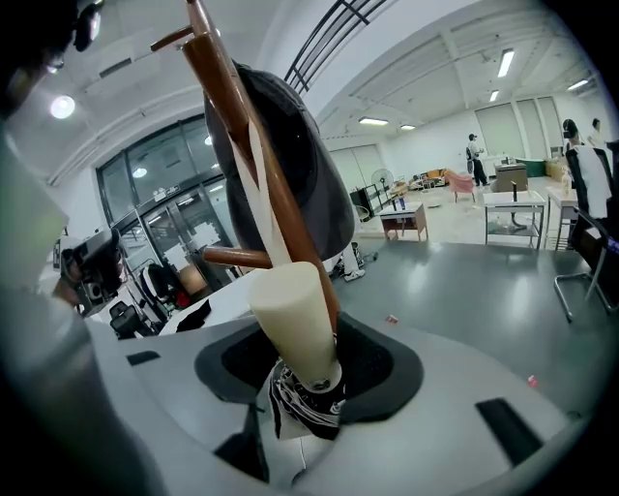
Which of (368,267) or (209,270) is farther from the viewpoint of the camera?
(209,270)

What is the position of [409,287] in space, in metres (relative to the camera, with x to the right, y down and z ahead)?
(0.993, 0.434, 1.271)

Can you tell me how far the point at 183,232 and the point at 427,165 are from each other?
8662 mm

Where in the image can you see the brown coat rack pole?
[232, 97]

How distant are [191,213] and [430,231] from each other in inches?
201.51

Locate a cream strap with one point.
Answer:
(264,193)

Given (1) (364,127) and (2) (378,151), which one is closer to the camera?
(1) (364,127)

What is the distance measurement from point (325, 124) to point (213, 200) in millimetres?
3160

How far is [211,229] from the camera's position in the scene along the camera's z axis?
3044mm

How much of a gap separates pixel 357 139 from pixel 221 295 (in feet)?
20.205

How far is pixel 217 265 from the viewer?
124.00 inches

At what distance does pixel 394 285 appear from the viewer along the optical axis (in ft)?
4.561

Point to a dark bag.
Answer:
[299, 166]

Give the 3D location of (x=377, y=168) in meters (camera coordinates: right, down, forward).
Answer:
(2.809, -3.166, 5.404)

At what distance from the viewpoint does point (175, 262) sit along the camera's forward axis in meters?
2.680

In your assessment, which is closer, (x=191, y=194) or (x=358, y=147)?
(x=191, y=194)

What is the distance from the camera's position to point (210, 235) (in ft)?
9.977

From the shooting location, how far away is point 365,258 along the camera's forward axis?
6.791 feet

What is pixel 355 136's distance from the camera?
4.457 metres

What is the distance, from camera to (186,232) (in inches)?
108.94

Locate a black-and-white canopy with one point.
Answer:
(307, 408)

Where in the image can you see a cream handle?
(295, 325)
